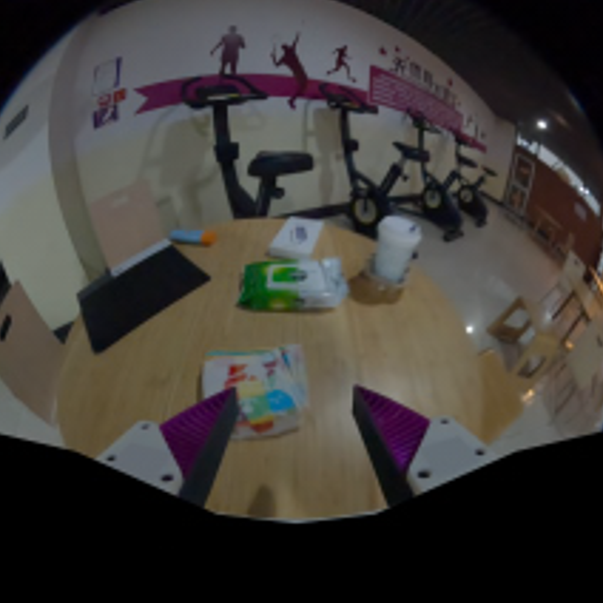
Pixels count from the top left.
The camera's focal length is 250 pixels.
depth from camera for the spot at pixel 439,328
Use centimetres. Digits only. 47.1
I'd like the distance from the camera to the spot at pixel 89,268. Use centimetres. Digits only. 122.3
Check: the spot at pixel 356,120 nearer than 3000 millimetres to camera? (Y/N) Y
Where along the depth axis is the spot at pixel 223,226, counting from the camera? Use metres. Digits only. 0.733
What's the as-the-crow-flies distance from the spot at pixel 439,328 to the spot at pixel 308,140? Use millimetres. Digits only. 2155
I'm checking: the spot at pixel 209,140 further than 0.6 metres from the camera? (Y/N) Y
